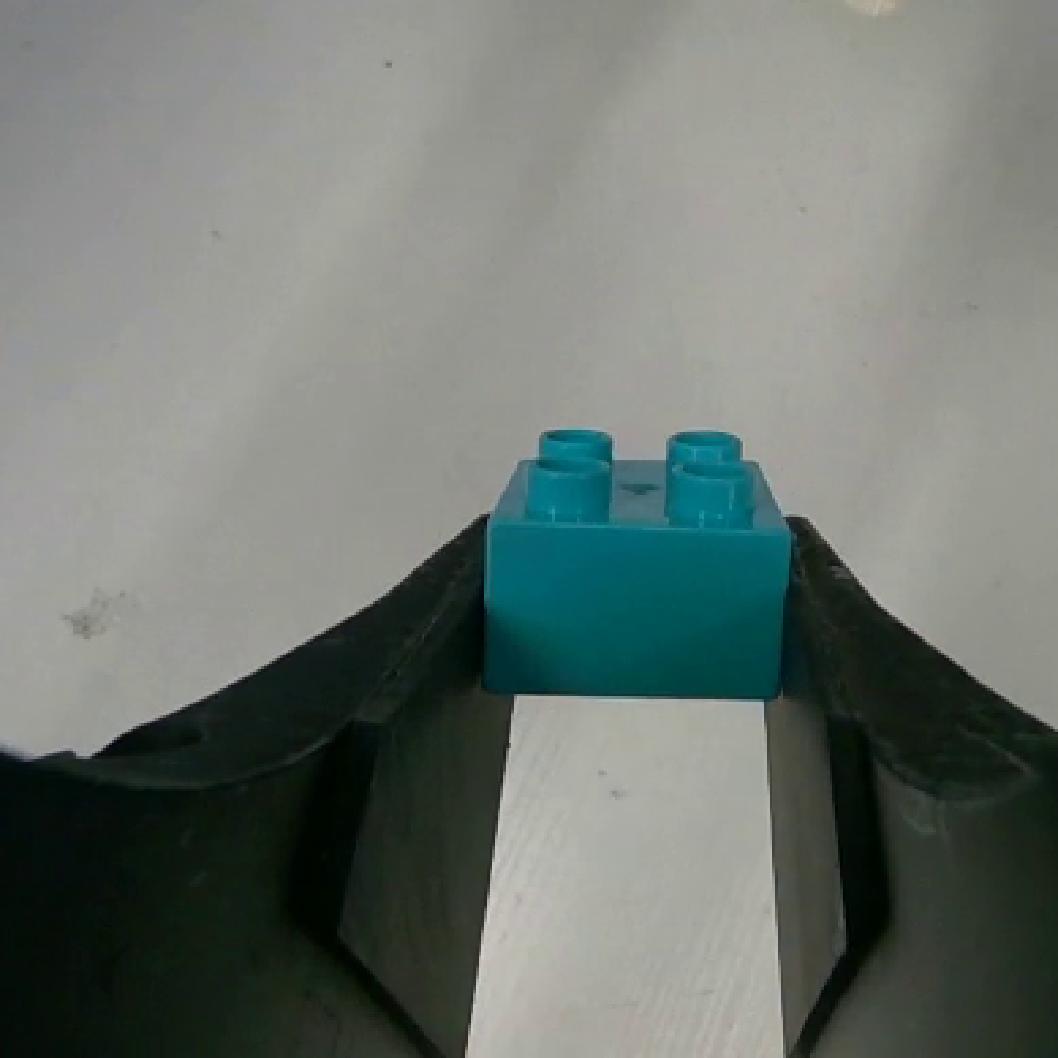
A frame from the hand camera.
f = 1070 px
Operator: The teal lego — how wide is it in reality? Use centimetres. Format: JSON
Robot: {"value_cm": 3.1}
